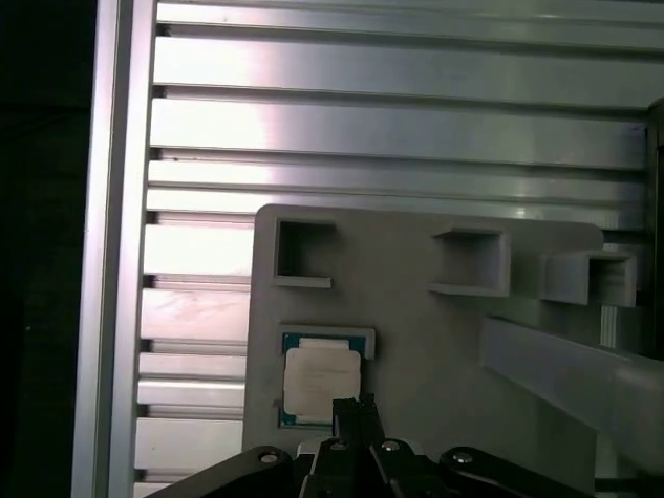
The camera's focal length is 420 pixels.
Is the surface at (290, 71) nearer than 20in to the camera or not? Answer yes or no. Yes.
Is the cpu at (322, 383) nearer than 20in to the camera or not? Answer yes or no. Yes.
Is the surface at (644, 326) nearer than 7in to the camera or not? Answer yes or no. No.
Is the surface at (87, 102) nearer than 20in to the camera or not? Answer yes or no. No.
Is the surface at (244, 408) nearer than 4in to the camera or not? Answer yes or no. No.
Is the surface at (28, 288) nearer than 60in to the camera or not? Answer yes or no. Yes.
